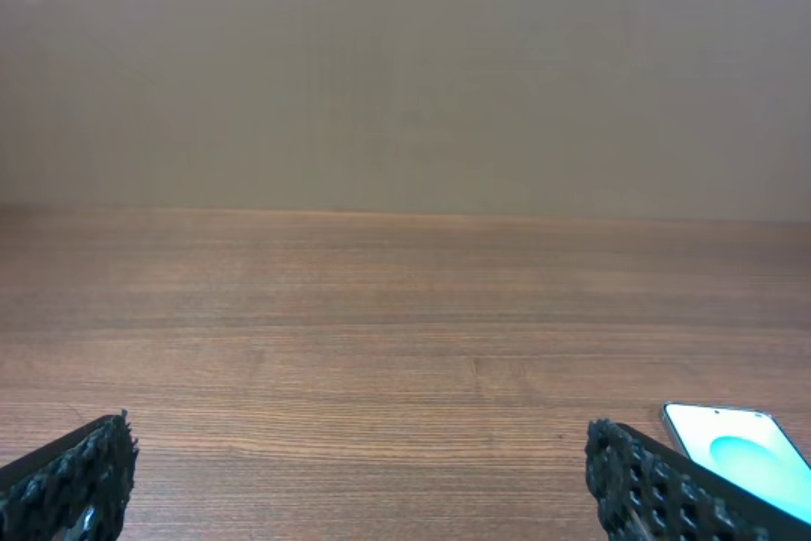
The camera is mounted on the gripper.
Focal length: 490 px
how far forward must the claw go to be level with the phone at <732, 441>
Around 157 millimetres forward.
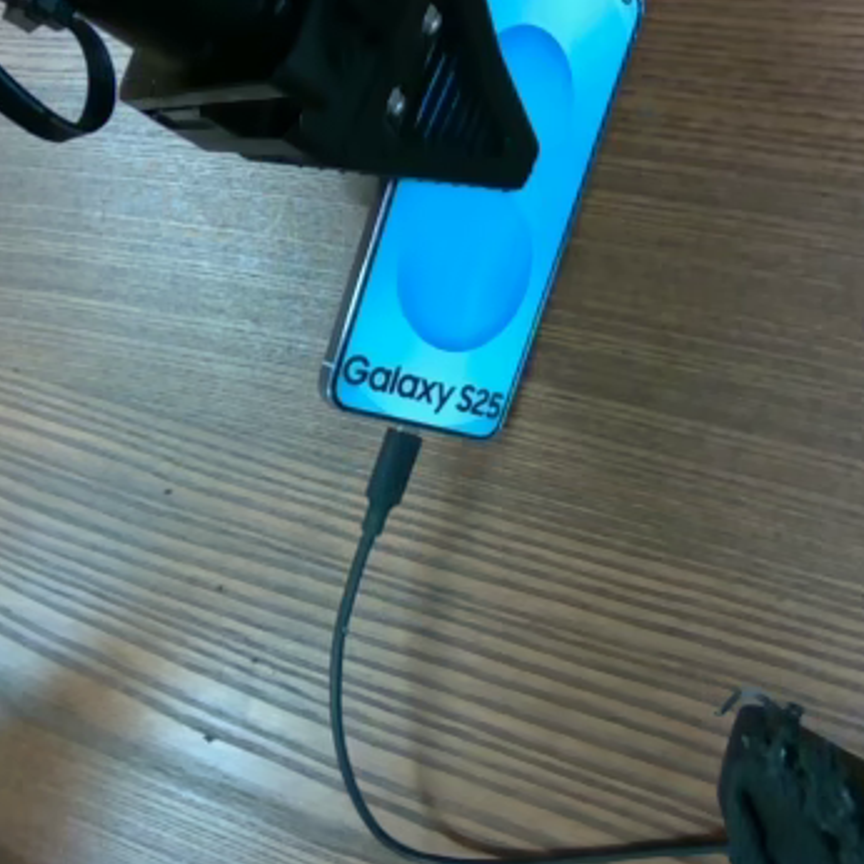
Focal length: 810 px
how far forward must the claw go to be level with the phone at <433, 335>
Around 191 millimetres forward.
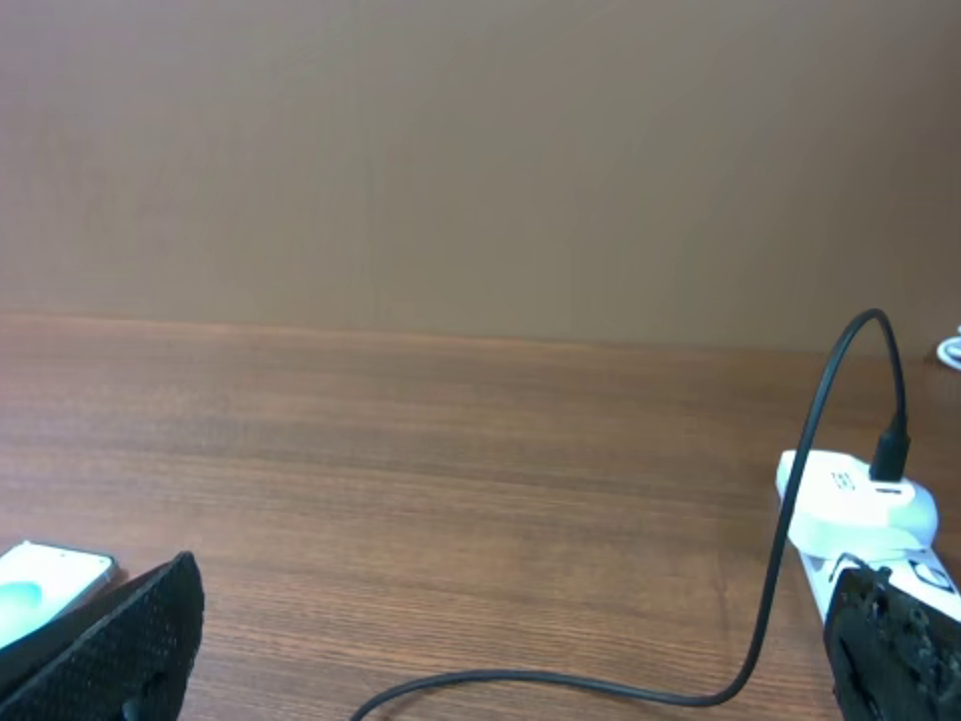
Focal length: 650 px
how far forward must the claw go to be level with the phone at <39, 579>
Around 185 millimetres forward.
